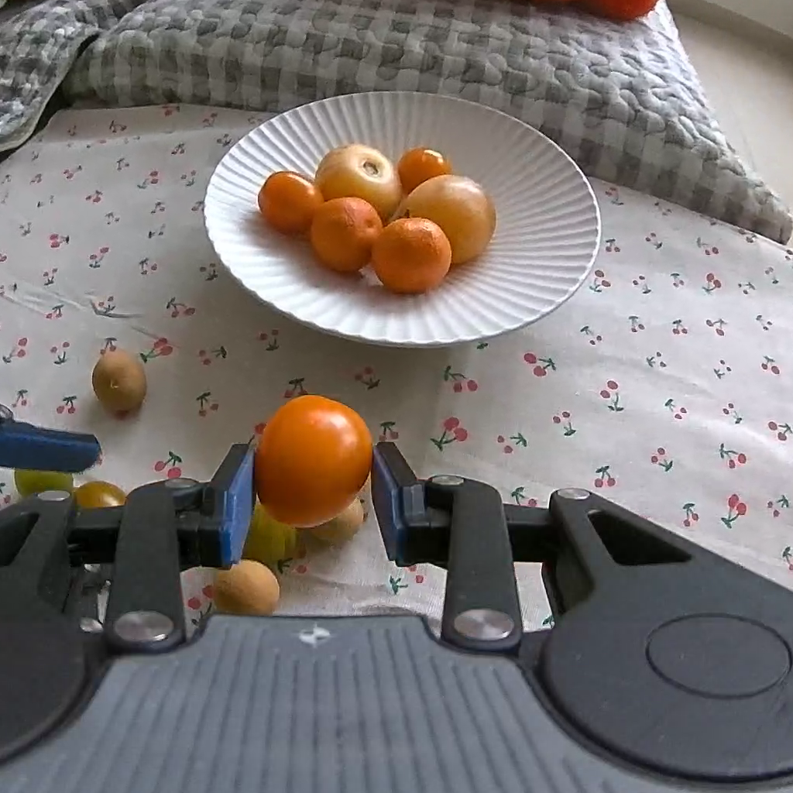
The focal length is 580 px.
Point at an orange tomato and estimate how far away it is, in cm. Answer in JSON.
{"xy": [314, 461], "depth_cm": 13.4}
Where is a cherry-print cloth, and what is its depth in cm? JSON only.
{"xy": [705, 418], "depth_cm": 24.9}
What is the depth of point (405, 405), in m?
0.264
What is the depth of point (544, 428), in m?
0.255
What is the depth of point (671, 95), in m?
0.348
